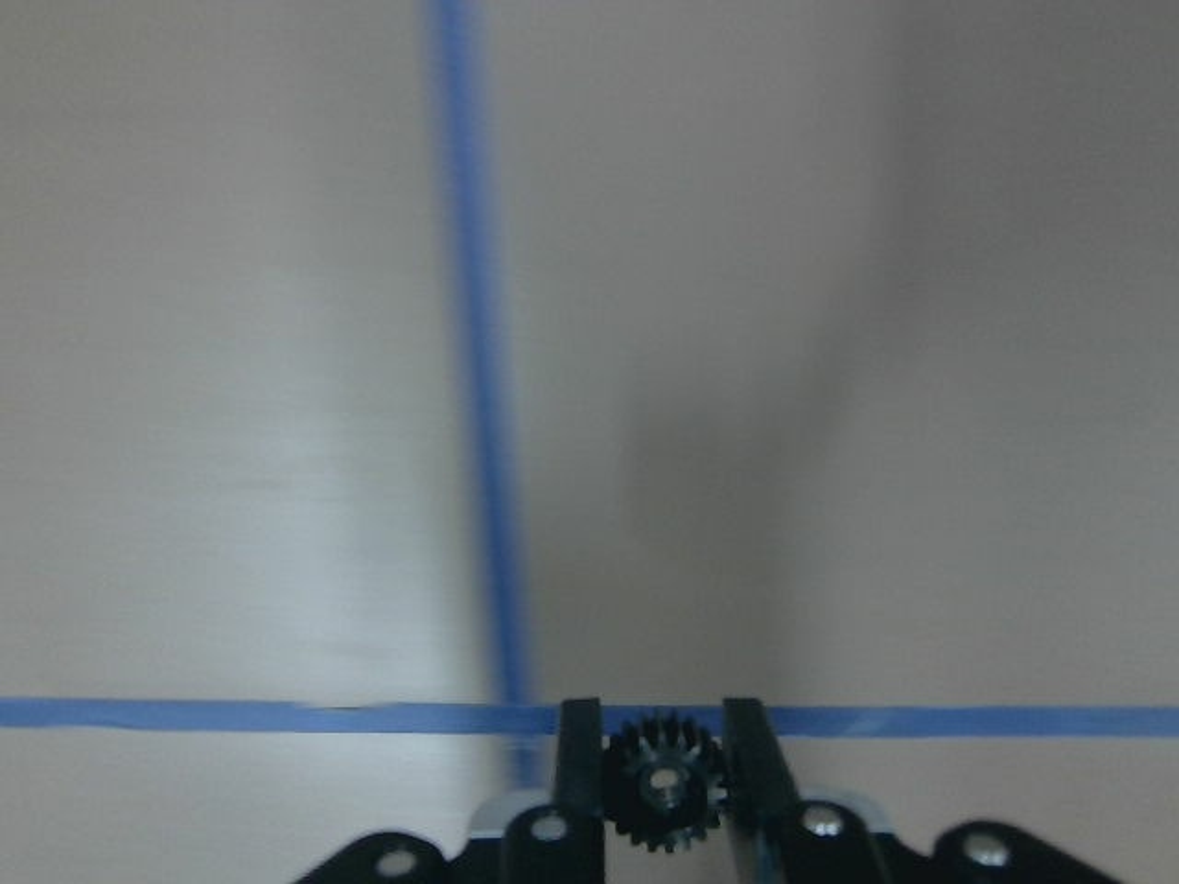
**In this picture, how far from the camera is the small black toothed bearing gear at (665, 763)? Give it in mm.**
Approximately 135 millimeters.

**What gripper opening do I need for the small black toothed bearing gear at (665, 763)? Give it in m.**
My estimate is 0.018 meters.

